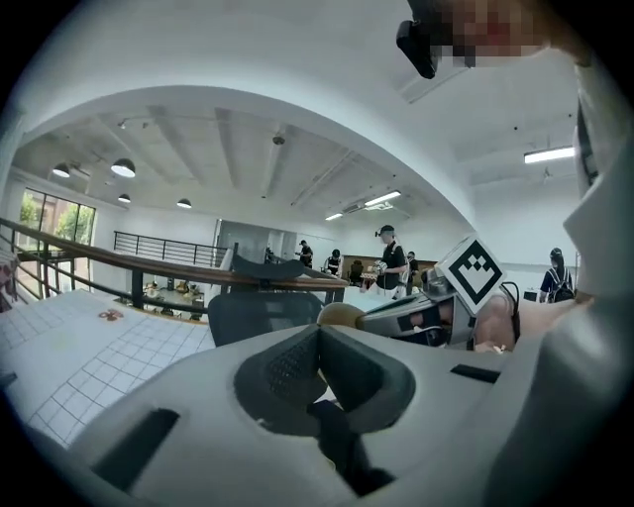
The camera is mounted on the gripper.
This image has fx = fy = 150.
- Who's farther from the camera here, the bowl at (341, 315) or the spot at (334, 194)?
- Farther: the spot at (334, 194)
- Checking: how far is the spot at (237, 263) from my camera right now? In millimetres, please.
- 618 millimetres from the camera.
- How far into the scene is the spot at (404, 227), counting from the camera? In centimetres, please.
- Somewhere near 462.4 centimetres.
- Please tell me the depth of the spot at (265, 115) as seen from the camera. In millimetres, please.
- 905 millimetres or so.
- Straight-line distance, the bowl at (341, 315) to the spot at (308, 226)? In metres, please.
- approx 7.130 metres
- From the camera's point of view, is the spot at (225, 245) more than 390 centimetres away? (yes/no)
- Yes.
